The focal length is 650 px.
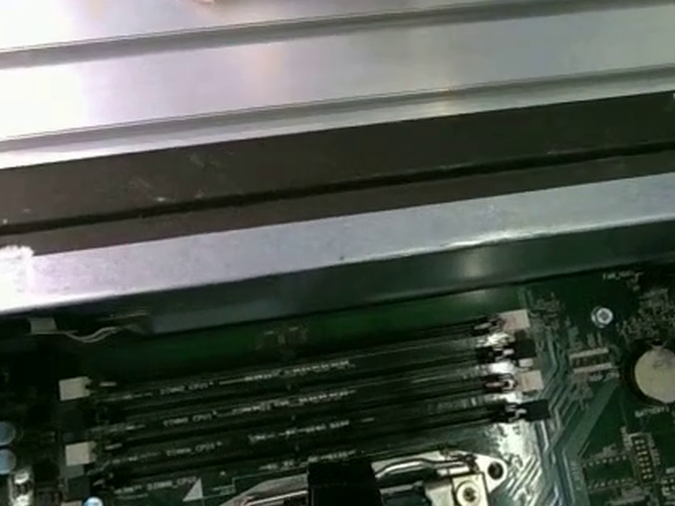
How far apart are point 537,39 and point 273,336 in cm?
17.8

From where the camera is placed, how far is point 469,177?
0.088m

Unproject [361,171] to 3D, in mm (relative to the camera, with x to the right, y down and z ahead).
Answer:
(3, -11, 85)

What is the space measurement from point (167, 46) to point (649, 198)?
225 mm

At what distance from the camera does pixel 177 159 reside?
0.270ft

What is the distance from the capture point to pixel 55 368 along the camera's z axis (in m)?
0.217

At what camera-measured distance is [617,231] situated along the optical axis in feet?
0.305

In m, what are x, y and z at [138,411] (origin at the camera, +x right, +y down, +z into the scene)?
(-0.067, 0.053, 0.215)

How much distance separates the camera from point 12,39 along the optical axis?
0.849ft

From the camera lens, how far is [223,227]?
83 mm

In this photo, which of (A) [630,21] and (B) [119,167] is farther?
(A) [630,21]

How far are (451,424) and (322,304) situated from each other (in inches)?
2.43

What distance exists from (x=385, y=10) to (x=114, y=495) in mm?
222

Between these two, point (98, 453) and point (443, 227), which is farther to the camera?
point (98, 453)

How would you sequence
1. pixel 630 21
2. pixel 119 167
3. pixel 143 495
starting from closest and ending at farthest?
pixel 119 167
pixel 143 495
pixel 630 21

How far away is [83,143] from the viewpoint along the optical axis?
25.4cm

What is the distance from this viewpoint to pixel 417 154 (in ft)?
0.285

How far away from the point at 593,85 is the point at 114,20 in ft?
0.688

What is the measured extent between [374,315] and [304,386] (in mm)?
35

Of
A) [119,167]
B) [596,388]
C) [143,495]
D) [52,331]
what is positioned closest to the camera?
[119,167]

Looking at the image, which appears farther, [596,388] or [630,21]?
[630,21]

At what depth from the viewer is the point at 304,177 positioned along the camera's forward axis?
8.4 centimetres

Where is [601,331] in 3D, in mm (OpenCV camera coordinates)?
(97, 29, 243)
